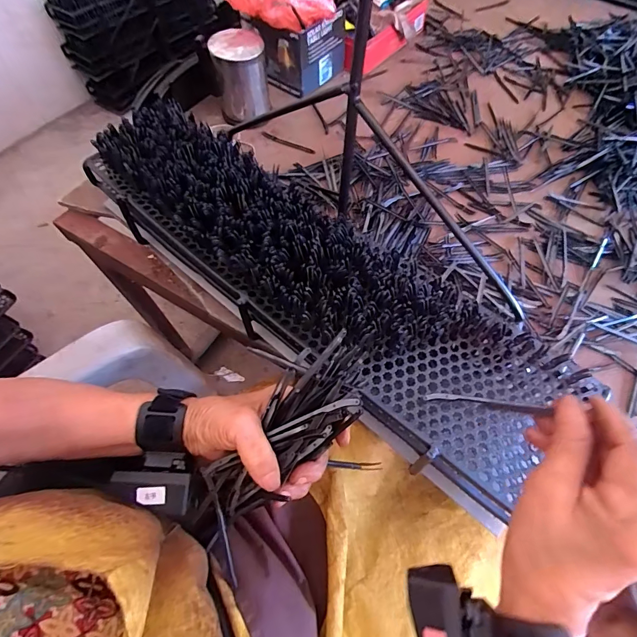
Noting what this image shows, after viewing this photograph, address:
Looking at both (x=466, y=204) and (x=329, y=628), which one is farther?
(x=466, y=204)

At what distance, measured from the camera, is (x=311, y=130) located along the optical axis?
2.174ft

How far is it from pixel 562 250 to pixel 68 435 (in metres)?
0.601

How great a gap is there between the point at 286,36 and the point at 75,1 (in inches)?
39.92

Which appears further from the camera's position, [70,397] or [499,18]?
[499,18]

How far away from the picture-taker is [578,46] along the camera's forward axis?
719 mm

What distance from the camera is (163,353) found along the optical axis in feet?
1.388

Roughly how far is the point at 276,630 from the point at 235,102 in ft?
2.246

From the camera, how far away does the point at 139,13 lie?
1343 millimetres

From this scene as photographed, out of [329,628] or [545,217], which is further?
[545,217]

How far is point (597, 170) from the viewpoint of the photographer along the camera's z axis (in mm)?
577

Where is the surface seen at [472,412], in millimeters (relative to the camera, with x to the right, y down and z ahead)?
(131, 79, 318)

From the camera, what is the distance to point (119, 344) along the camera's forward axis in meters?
0.387

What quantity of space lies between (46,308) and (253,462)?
3.463 feet

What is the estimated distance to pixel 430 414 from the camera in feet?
1.047

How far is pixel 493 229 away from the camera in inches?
21.06

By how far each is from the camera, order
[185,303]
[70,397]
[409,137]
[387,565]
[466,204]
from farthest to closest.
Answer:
[409,137]
[466,204]
[185,303]
[387,565]
[70,397]

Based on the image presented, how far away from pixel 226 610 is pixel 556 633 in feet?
0.754

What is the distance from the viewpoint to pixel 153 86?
2.017 feet

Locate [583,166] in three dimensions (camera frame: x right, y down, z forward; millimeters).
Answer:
(430, -246, 586)

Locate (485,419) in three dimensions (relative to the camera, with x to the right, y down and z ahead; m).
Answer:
(0.141, 0.084, 0.315)

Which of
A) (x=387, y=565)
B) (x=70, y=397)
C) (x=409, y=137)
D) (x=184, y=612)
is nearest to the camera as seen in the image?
(x=184, y=612)

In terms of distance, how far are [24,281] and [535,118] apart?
1288 millimetres
